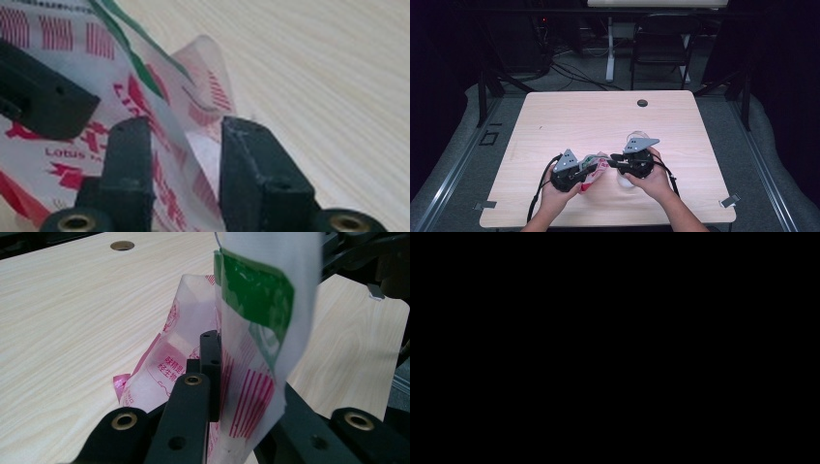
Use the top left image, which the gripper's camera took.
In camera coordinates, the plastic packet near (50, 24) has a depth of 5 in.
The 3D distance between the plastic packet near (50, 24) and point (394, 187) comes to 9 in.
Of point (375, 226) and point (36, 1), the lower depth value goes to point (375, 226).
Seen from the camera, of point (3, 29) and point (241, 94) the further one is point (241, 94).
